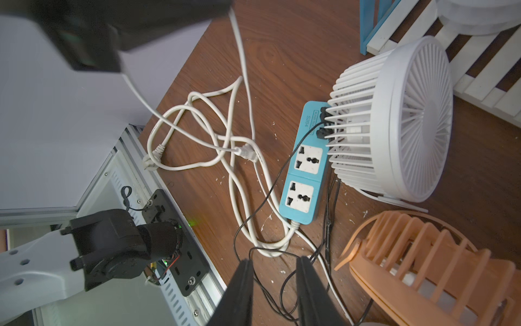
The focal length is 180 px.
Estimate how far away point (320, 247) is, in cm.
25.1
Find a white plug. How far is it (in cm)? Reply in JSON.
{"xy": [246, 151], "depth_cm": 30.9}
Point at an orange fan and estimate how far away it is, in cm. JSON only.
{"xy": [422, 268], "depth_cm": 12.4}
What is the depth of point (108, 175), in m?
0.490
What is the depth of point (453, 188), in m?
0.206
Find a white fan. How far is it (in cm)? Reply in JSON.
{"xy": [394, 112], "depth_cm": 12.6}
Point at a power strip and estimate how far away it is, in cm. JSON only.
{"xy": [304, 163], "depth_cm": 25.0}
